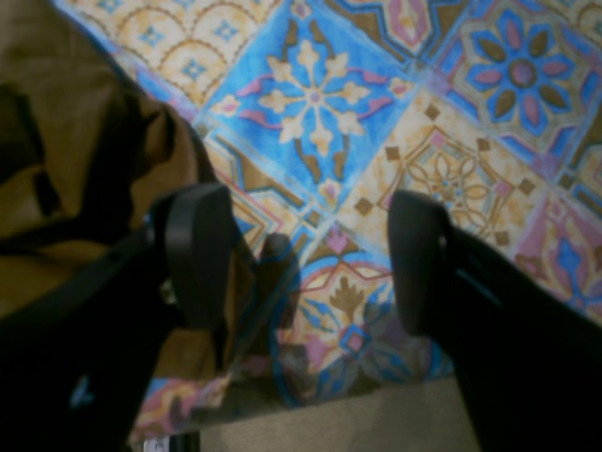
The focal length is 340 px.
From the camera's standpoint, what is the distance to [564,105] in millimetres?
201

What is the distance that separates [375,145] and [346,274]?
72 mm

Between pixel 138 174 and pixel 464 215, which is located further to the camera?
pixel 464 215

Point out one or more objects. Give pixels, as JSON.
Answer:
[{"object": "t-shirt", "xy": [15, 164]}]

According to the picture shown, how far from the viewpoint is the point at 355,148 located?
0.617 ft

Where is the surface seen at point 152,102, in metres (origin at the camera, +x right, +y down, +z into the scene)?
(-0.066, -0.055, 0.152)

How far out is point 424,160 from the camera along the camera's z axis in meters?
0.190

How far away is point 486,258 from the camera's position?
7.4 cm

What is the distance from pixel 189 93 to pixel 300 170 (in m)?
0.072

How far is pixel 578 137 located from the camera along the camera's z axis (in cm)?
19.9

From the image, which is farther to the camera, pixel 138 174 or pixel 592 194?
pixel 592 194

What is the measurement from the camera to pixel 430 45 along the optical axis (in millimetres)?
198

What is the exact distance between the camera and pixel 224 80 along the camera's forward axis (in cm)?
18.6

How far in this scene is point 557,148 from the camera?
19.7 centimetres

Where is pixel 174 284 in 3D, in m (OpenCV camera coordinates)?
(-0.030, 0.014, 0.082)

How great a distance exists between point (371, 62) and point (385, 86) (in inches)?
0.62
